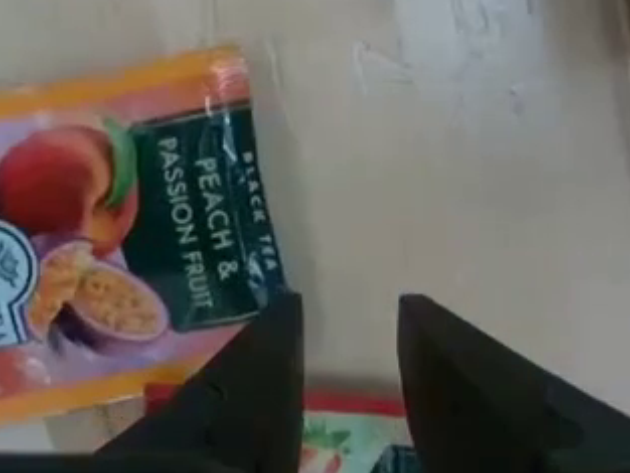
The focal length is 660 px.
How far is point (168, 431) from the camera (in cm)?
6.2
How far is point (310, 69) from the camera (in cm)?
13.0
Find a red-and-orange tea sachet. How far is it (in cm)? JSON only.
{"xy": [73, 202], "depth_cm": 13.0}
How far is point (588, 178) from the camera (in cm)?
13.5
